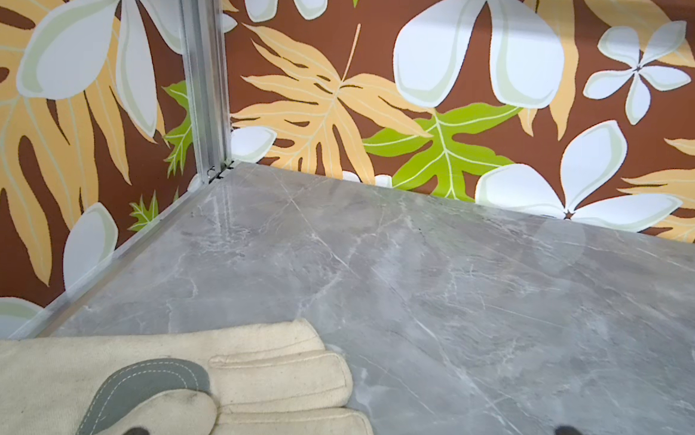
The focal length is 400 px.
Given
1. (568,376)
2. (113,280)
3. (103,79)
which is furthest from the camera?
(103,79)

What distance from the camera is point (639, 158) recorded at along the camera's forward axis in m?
0.460

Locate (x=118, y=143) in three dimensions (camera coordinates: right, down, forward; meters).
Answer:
(-0.232, -0.069, 0.410)

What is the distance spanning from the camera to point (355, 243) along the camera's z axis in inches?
15.83

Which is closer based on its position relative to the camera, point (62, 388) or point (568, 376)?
point (62, 388)

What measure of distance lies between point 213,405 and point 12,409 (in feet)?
0.366

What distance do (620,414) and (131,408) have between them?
1.009 ft

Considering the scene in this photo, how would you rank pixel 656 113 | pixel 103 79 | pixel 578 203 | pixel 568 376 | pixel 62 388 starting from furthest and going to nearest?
1. pixel 578 203
2. pixel 656 113
3. pixel 103 79
4. pixel 568 376
5. pixel 62 388

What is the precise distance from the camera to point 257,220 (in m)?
0.422

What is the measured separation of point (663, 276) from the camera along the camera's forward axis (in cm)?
39.2

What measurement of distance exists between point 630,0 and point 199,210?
47.8cm

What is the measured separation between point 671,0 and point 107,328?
0.567 m

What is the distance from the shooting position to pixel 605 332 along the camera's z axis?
1.068 feet

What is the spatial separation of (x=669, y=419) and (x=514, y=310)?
0.117 meters

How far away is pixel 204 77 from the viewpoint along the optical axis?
0.507m

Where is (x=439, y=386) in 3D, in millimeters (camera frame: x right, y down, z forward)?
(63, 107, 271)

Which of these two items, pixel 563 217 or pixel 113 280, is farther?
pixel 563 217

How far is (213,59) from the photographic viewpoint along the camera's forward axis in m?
0.500

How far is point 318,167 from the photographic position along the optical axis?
561 millimetres

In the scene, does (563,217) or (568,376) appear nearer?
(568,376)

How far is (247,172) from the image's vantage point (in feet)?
1.663

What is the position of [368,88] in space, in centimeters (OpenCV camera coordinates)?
(2.6, -14.8, 49.6)

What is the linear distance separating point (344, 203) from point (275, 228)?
91mm
